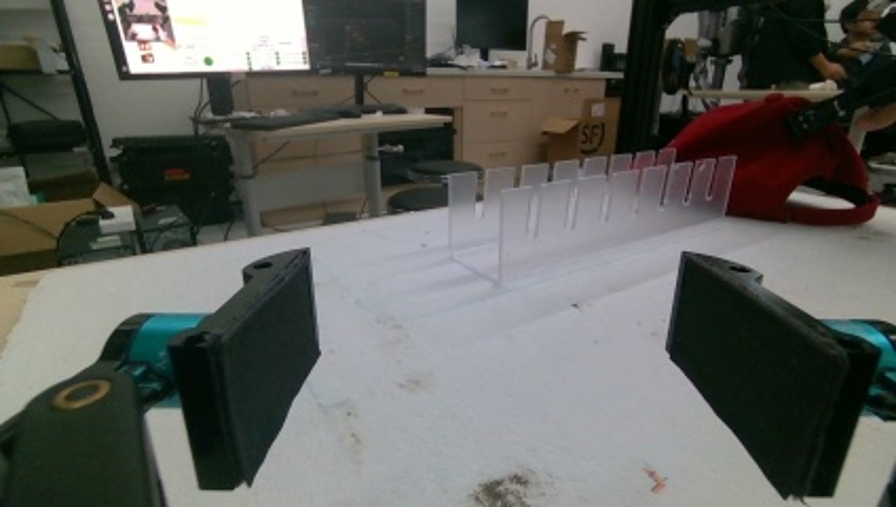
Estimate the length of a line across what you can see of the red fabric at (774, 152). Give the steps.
Physical size: about 13.1 cm
Edge pixels: (774, 94), (774, 220)
Size in pixels = 220 - 94 = 126 px
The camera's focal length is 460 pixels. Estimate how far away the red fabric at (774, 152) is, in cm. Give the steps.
Distance from the camera = focal length * physical size / size in pixels = 460 * 13.1 / 126 = 47.8 cm
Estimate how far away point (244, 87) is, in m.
2.306
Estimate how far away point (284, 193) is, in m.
1.948
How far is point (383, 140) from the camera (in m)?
2.589
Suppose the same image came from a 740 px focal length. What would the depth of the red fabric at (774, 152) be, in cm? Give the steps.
Distance from the camera = focal length * physical size / size in pixels = 740 * 13.1 / 126 = 76.9 cm
